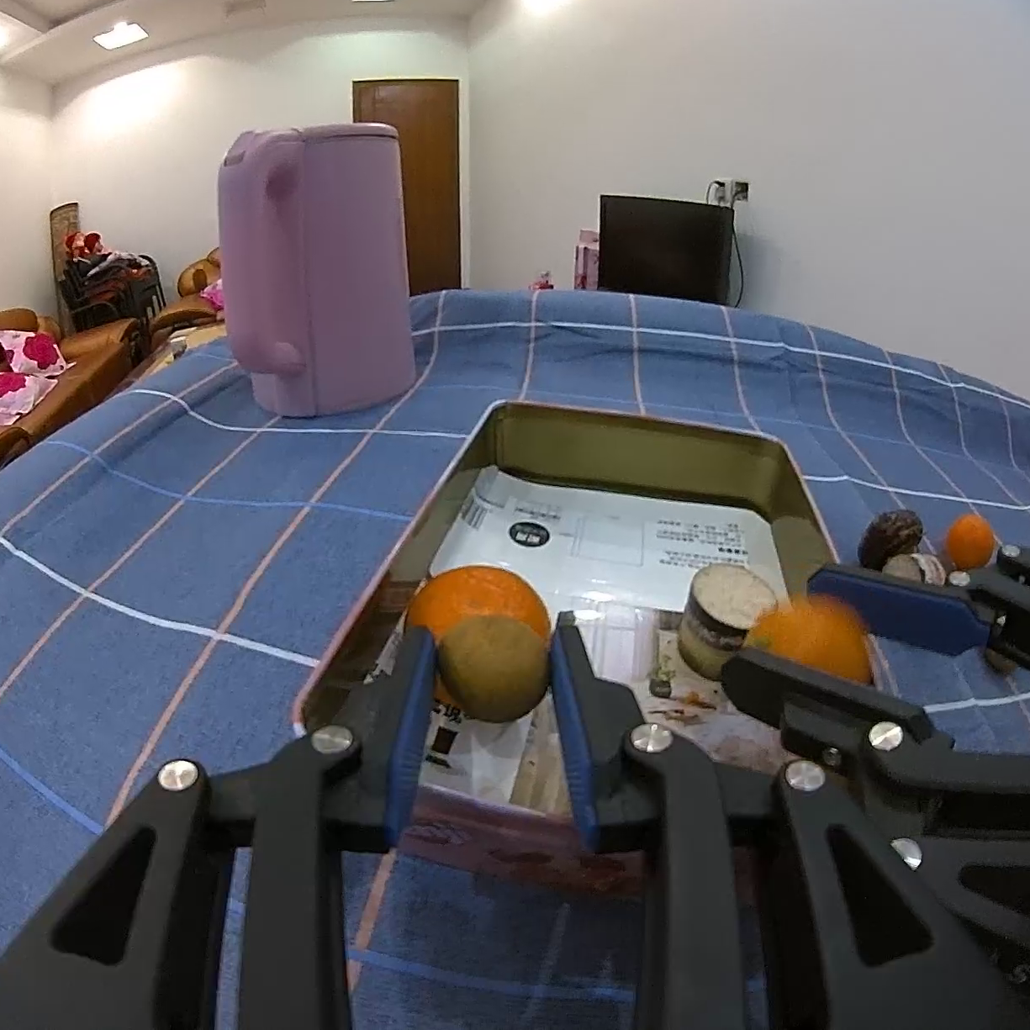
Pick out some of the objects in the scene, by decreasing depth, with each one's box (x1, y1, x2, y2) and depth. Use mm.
1. brown wooden door: [353, 80, 462, 295], 3253 mm
2. brown leather sofa: [149, 294, 221, 351], 2694 mm
3. black television: [599, 195, 734, 305], 1559 mm

